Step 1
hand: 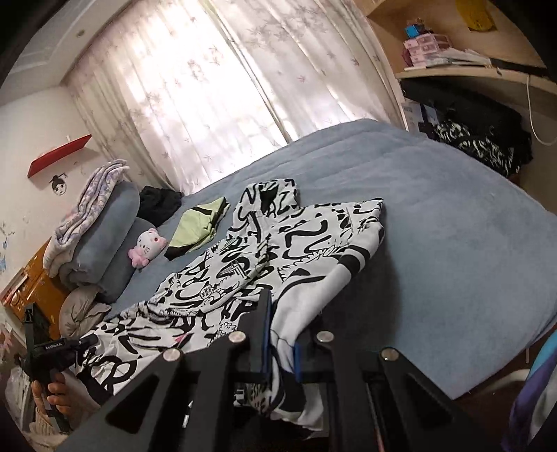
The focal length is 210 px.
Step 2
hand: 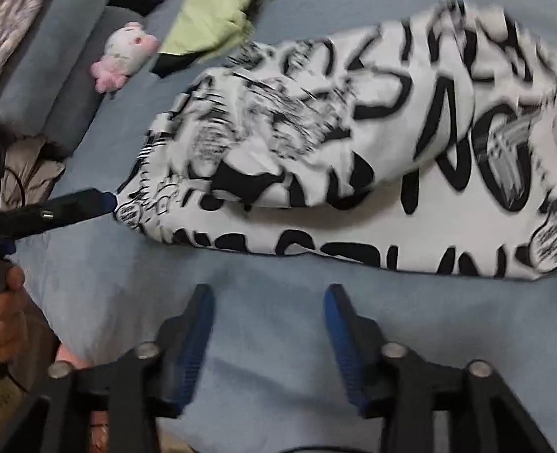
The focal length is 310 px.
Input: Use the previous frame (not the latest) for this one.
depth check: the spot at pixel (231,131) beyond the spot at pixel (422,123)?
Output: Yes.
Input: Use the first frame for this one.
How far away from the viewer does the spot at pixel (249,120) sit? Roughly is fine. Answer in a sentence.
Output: The photo places the spot at pixel (249,120) at a depth of 130 cm.
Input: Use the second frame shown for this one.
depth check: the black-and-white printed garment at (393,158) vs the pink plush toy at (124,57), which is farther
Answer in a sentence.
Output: Depth comparison of the black-and-white printed garment at (393,158) and the pink plush toy at (124,57): the farther is the pink plush toy.
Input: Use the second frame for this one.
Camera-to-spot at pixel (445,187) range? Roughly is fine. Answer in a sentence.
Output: By my estimate, the spot at pixel (445,187) is 22 cm from the camera.
